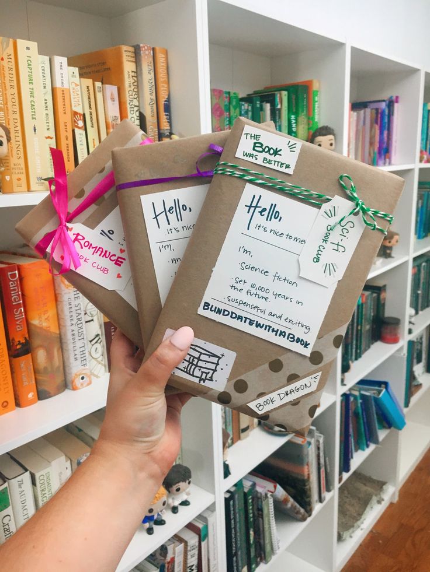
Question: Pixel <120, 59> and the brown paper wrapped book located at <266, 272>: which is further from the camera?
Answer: Pixel <120, 59>.

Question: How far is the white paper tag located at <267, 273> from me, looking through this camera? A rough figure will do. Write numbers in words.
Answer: Fifty-eight centimetres.

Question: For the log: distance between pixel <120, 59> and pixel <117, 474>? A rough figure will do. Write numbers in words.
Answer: Forty-one centimetres.

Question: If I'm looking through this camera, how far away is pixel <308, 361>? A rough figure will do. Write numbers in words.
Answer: Sixty centimetres.

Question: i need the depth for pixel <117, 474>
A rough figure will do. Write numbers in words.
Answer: Sixty centimetres.

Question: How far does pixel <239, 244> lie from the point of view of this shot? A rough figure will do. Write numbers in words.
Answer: Fifty-eight centimetres.

